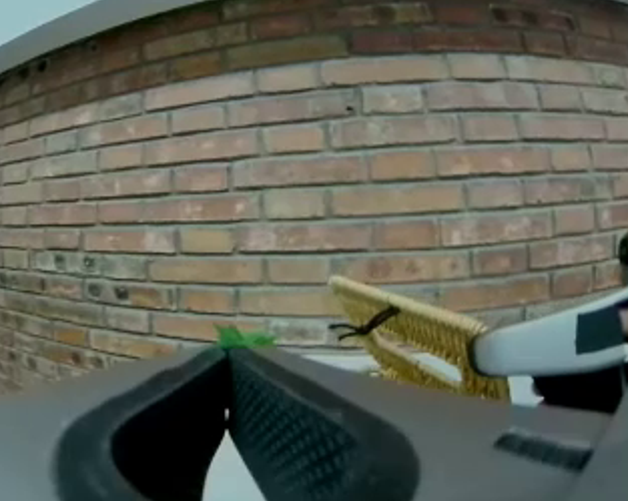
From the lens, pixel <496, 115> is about 50.7 cm away.
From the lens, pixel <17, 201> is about 50.9 cm away.
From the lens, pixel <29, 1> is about 30.9 cm away.
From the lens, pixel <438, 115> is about 50.6 cm away.
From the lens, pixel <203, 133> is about 50.1 cm away.
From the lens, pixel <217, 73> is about 48.5 cm away.
